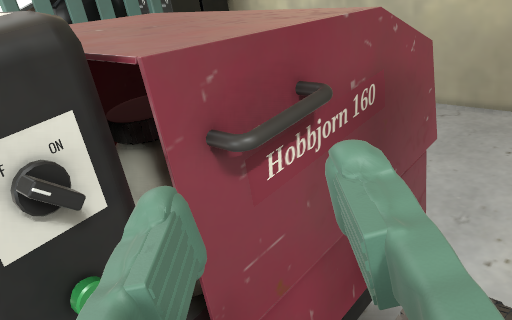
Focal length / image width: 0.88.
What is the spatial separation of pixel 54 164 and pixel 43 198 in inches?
1.14

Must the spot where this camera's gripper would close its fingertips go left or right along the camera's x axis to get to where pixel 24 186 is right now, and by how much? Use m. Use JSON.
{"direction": "left", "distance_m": 0.137}

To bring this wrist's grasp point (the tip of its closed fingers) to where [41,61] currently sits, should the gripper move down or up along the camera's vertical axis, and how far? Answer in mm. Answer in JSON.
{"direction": "up", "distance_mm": 75}

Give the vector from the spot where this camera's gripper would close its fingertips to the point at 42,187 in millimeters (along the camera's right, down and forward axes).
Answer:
(-126, 1, 130)

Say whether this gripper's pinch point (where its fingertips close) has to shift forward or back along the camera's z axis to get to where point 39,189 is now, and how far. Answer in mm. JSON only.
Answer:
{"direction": "forward", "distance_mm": 129}

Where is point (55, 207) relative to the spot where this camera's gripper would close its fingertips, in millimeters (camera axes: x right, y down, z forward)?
(-131, 16, 158)

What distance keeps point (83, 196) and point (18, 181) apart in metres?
0.038

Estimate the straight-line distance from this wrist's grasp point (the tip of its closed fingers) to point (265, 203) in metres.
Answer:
0.303

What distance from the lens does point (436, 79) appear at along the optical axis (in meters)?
2.007

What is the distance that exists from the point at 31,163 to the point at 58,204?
0.032 meters

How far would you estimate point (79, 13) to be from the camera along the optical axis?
1.510 m

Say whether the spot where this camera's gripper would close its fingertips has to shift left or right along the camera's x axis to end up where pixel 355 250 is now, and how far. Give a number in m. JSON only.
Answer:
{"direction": "right", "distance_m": 0.023}

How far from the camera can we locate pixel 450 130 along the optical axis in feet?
5.898

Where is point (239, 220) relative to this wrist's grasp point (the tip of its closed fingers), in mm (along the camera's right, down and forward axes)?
(-17, 40, 278)

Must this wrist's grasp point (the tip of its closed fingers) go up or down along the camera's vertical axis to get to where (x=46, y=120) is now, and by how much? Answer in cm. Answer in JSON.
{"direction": "up", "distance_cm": 4.0}

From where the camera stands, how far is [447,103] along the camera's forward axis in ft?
6.636

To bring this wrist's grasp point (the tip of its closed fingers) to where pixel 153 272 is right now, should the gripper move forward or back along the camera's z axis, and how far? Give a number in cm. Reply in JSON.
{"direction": "back", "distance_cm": 2.9}

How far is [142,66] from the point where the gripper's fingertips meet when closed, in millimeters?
205

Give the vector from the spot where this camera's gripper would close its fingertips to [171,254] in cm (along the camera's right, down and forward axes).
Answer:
(-2.4, 1.0, -1.7)

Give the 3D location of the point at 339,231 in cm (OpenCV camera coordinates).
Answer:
(10.3, 8.8, 55.9)
